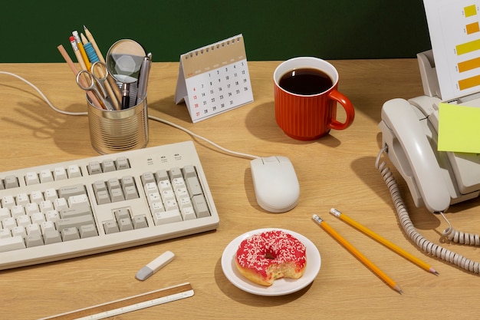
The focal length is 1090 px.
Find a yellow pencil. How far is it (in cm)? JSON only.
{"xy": [383, 241], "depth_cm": 148.6}
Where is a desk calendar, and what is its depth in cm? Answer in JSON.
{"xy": [214, 79], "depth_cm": 168.6}
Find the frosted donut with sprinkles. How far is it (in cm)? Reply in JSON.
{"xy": [271, 257], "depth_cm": 145.5}
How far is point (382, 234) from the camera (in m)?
1.50
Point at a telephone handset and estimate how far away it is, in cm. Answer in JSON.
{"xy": [414, 153], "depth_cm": 149.7}
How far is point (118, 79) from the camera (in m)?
1.58
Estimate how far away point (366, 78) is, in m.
1.79
